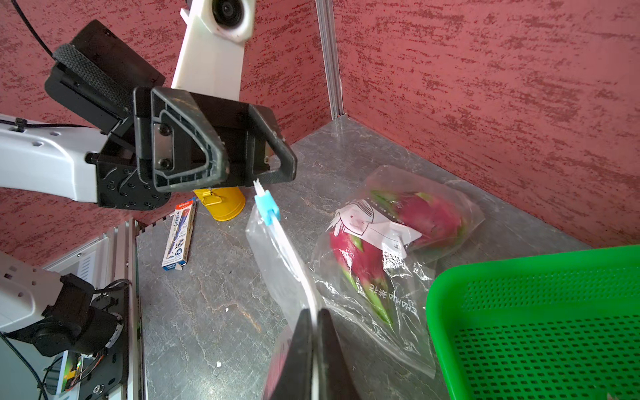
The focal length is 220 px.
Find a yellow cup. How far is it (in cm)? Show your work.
Pixel: (224, 207)
Endpoints: (204, 205), (245, 203)
Size in the image = √((245 - 204)² + (205 - 203)²) = 41 px
True size ≈ 9.5 cm
Depth = focal length × true size / size in the image = 220 × 9.5 / 41 = 51.0 cm
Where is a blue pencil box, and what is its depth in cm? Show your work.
Pixel: (179, 236)
Endpoints: (172, 269), (189, 200)
Size in the image = √((189 - 172)² + (269 - 200)²) = 71 px
True size ≈ 18.3 cm
Depth = focal length × true size / size in the image = 220 × 18.3 / 71 = 56.7 cm
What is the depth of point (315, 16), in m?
0.635
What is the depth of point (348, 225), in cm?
38.2
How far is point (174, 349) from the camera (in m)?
0.395
